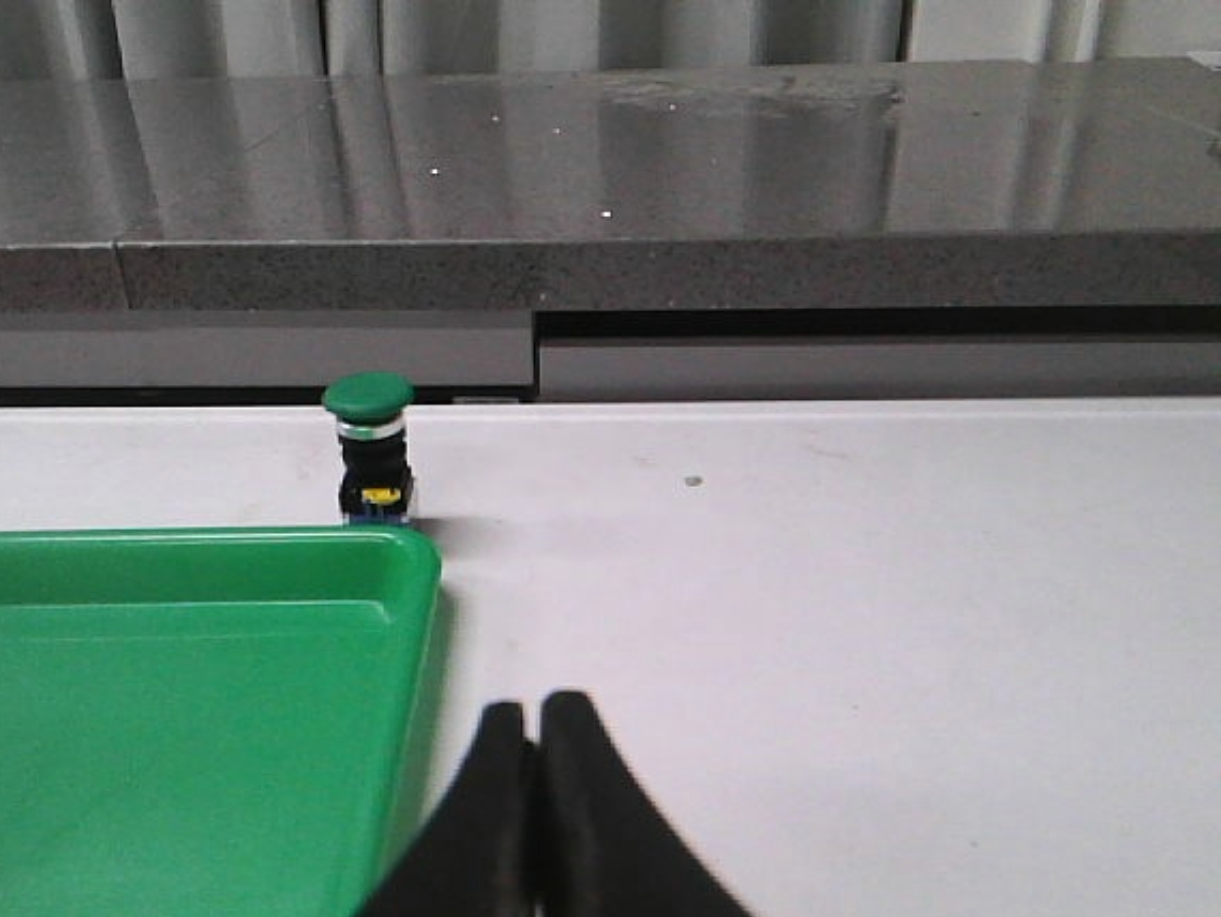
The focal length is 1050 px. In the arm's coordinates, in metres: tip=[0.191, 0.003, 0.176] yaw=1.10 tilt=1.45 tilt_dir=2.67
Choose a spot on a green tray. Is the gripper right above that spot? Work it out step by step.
Green tray: pixel (129, 740)
Going straight down, the gripper lands: below the image
Gap right in the image ≈ -0.152 m
Gap up in the image ≈ 0.201 m
Image right, in the arm's axes = (cos(yaw), sin(yaw)) = (cos(1.10), sin(1.10)) = (0.454, 0.891)
Image up, in the arm's axes = (-sin(yaw), cos(yaw)) = (-0.891, 0.454)
Move = gap right × image right + gap up × image up = -0.152 × (0.454, 0.891) + 0.201 × (-0.891, 0.454) = (-0.248, -0.044) m
New position = tip + move = (0.191, 0.003) + (-0.248, -0.044) = (-0.057, -0.041) m
Length of the move = √((-0.248)² + (-0.044)²) = 0.252 m
Lined up (within 0.02 m)? 0.252 ≥ 0.02, so no
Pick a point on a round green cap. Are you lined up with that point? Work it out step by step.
Round green cap: pixel (371, 397)
Going straight down, the gripper lands: below the image
Gap right in the image ≈ -0.073 m
Gap up in the image ≈ 0.318 m
Image right, in the arm's axes = (cos(yaw), sin(yaw)) = (cos(1.10), sin(1.10)) = (0.454, 0.891)
Image up, in the arm's axes = (-sin(yaw), cos(yaw)) = (-0.891, 0.454)
Move = gap right × image right + gap up × image up = -0.073 × (0.454, 0.891) + 0.318 × (-0.891, 0.454) = (-0.316, 0.079) m
New position = tip + move = (0.191, 0.003) + (-0.316, 0.079) = (-0.125, 0.082) m
Length of the move = √((-0.316)² + 0.079²) = 0.326 m
Lined up (within 0.02 m)? 0.326 ≥ 0.02, so no
